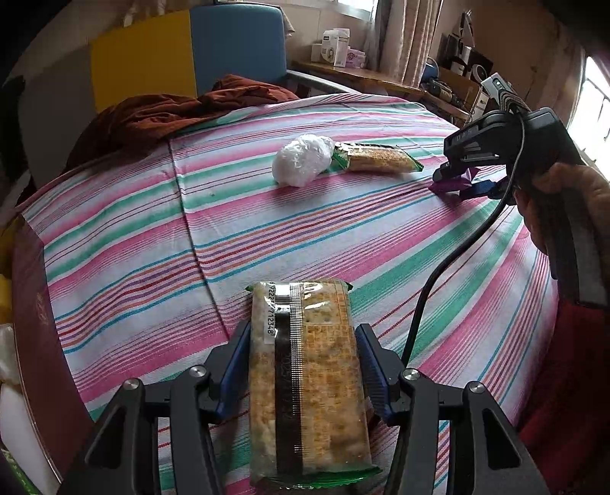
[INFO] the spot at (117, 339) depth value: 4.1 inches
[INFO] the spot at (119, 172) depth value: 8.2 inches
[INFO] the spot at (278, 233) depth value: 6.6 inches
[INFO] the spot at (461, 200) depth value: 9.3 inches
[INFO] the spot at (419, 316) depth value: 5.3 inches
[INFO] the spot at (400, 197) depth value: 8.6 inches
